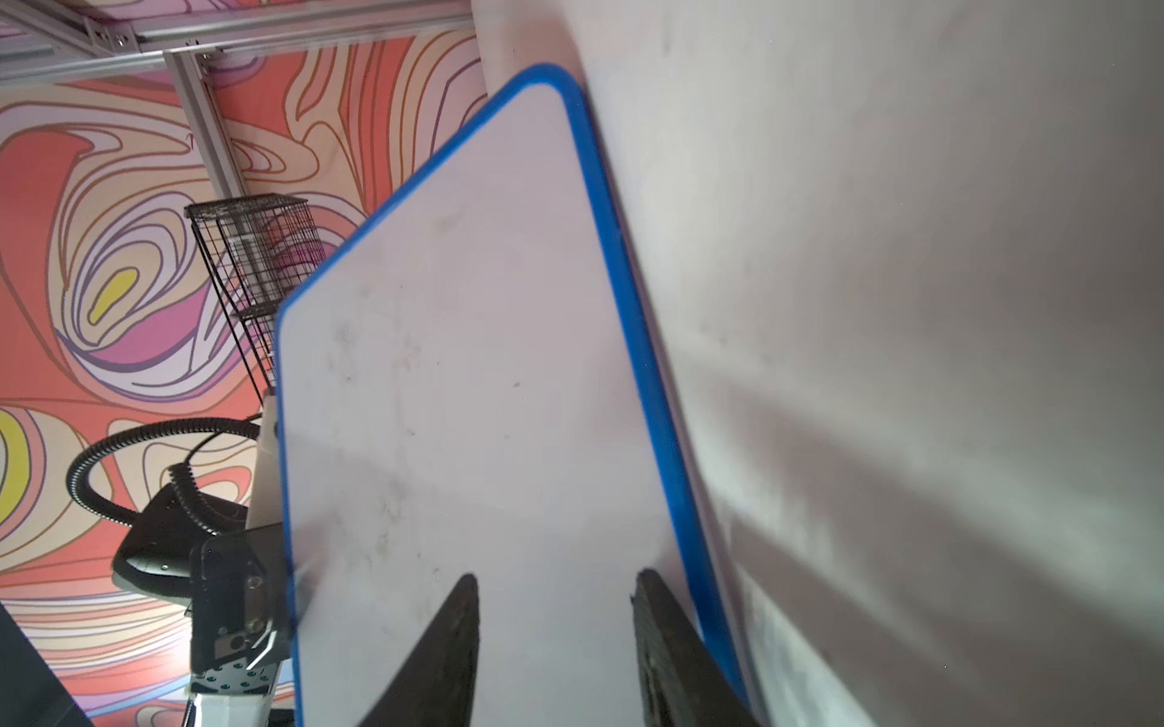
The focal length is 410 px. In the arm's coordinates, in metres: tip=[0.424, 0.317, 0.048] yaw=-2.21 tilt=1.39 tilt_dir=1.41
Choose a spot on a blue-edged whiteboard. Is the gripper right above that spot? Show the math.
Blue-edged whiteboard: pixel (479, 430)
Where the gripper would land: (699, 564)
Error right in the picture ≈ -0.057 m
Error up in the picture ≈ -0.022 m (measured in the arm's xy plane; from this camera angle, the point appears above the landing spot)
Picture right, in the arm's axes = (cos(yaw), sin(yaw)) = (cos(-2.21), sin(-2.21)) = (-0.597, -0.803)
Picture up, in the arm's axes = (-sin(yaw), cos(yaw)) = (0.803, -0.597)
Move = error right × picture right + error up × picture up = -0.057 × (-0.597, -0.803) + (-0.022) × (0.803, -0.597) = (0.016, 0.059) m
New position = tip + move = (0.424, 0.317) + (0.016, 0.059) = (0.440, 0.376) m
Length of the move = √(0.016² + 0.059²) = 0.061 m
Lined up (within 0.02 m)? 0.061 ≥ 0.02, so no
